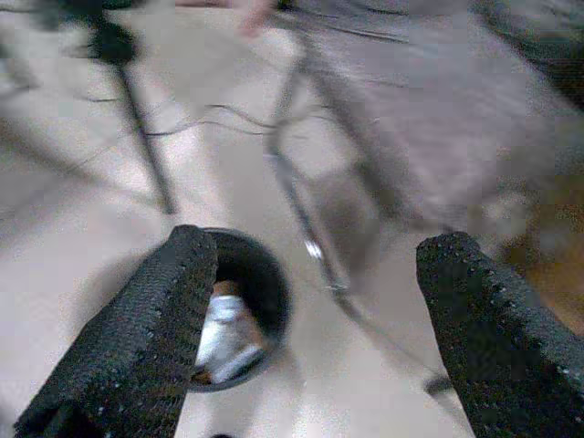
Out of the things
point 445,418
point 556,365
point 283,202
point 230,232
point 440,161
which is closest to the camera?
point 556,365

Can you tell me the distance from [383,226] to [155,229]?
524mm

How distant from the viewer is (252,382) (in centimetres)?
69.6

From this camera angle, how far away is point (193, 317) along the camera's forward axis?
0.084m

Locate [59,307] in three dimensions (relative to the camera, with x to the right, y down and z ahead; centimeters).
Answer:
(-44.6, 17.4, 71.3)

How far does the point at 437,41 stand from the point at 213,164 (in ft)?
1.795

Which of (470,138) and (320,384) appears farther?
(320,384)

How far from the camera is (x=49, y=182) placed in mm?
846

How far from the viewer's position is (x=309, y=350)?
0.737 meters

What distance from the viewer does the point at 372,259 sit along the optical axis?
0.850m

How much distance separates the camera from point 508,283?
72 millimetres

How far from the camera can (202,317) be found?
9.1 centimetres

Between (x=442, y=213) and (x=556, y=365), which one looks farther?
(x=442, y=213)

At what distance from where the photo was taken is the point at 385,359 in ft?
2.452

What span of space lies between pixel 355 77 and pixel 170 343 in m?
0.535

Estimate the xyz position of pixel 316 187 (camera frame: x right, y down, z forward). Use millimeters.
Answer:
(59, -71, 924)

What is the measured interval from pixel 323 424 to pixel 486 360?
70.3cm

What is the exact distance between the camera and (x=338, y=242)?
861 millimetres

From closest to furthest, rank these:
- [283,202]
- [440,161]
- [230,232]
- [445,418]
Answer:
1. [440,161]
2. [230,232]
3. [445,418]
4. [283,202]

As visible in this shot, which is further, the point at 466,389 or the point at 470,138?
the point at 470,138

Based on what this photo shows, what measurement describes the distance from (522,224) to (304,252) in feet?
1.720

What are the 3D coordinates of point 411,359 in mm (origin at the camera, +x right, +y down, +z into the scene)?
(240, 291, 754)

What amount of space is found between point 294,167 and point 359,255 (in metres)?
0.275
